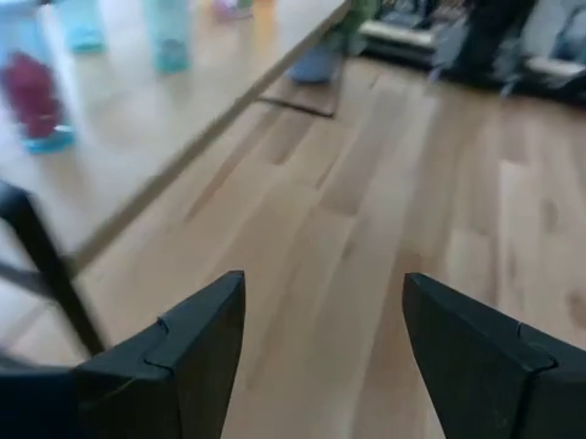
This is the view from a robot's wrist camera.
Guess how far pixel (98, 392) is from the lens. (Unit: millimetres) About 37 mm.
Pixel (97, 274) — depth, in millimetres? About 299 mm.
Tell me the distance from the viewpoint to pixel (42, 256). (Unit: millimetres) About 119 mm.
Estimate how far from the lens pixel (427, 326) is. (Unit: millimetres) About 91 mm.
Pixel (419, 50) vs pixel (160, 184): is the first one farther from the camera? Yes.
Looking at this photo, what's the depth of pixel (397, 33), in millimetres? About 709 mm.
